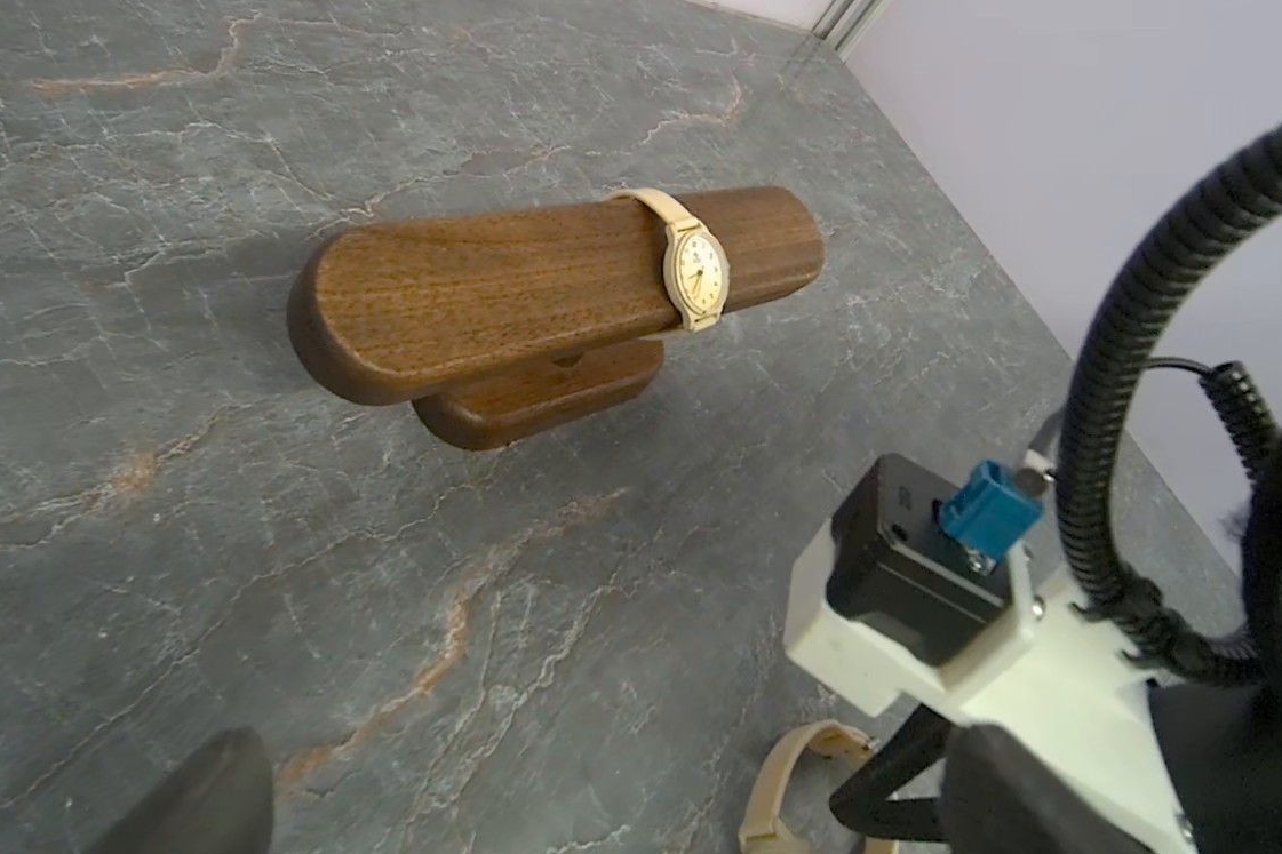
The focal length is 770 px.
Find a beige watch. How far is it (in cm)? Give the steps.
Location: (693, 269)
Edge pixels: (646, 188), (720, 317)
Apparent size = sqrt((720 - 646)^2 + (317 - 188)^2) = 149 px
Real size: about 5.6 cm
Depth = focal length * real size / apparent size = 770 * 5.6 / 149 = 28.9 cm
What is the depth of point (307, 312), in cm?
21.1
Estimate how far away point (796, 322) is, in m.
0.477
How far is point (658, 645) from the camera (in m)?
0.299
